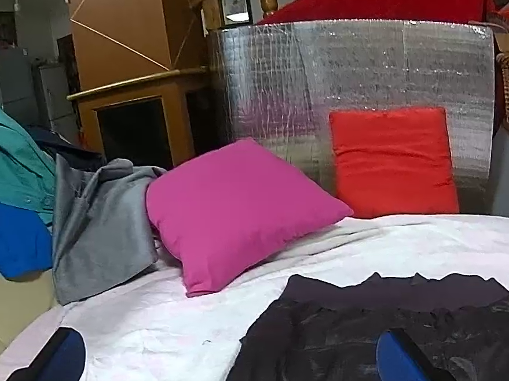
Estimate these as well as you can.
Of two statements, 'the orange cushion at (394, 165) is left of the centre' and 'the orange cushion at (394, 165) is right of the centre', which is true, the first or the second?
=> The second
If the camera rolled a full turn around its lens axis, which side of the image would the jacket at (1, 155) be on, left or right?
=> Left
